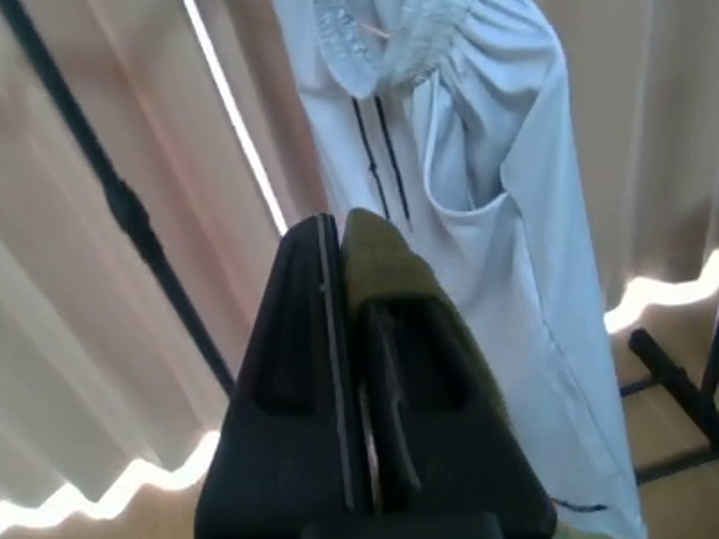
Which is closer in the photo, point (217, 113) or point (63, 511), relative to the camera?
point (217, 113)

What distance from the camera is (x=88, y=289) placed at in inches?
35.34

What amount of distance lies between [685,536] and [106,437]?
107.9 centimetres

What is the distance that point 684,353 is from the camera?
1.243 metres

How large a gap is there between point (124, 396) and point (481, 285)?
82.4 centimetres

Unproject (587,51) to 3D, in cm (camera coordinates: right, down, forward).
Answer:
(32.3, -31.5, 87.1)

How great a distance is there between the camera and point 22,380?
38.67 inches

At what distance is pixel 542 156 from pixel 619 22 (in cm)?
57.2

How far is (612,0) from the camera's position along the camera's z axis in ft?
2.725

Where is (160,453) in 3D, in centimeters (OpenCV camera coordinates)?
(-44.0, 40.7, 123.8)

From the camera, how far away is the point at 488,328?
22.02 inches

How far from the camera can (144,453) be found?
1.225 meters

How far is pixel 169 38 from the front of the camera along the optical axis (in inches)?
27.23

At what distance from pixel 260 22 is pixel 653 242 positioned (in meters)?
0.874

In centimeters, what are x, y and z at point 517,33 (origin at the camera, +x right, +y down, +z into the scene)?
(9.7, -14.8, 37.4)

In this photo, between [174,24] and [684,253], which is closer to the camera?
[174,24]

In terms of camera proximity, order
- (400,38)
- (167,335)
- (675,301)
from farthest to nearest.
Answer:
(675,301) > (167,335) > (400,38)

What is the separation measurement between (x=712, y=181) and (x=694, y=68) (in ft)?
0.841

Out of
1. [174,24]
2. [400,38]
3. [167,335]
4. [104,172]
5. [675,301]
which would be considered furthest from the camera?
[675,301]

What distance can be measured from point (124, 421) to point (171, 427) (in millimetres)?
98

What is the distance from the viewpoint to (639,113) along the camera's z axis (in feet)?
3.175

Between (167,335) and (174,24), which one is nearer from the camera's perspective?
(174,24)

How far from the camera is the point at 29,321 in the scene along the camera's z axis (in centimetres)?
90.1
